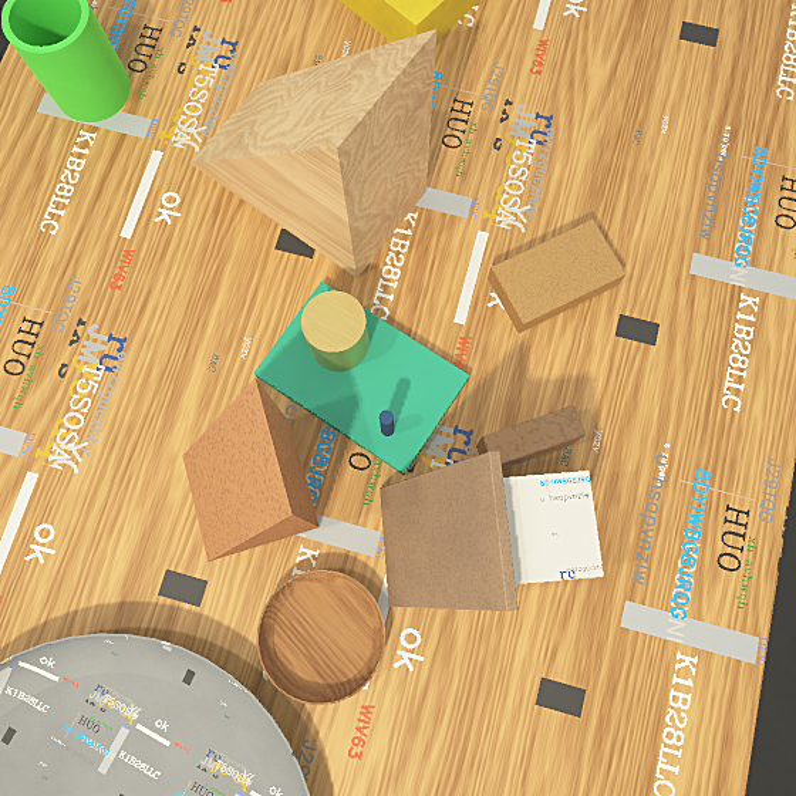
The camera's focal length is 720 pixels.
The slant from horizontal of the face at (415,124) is 90°.
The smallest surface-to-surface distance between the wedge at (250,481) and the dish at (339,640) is 1 inch.
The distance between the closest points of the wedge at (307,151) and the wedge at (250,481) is 4 inches.
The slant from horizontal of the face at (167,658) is 29°.
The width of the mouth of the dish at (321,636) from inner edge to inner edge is 3 inches.
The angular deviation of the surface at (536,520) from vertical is 90°.
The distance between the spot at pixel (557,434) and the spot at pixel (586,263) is 4 inches.
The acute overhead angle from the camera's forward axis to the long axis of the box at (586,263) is 64°.
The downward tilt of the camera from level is 77°.
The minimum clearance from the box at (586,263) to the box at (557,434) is 2 inches.
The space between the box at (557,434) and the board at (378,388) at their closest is 1 inch.
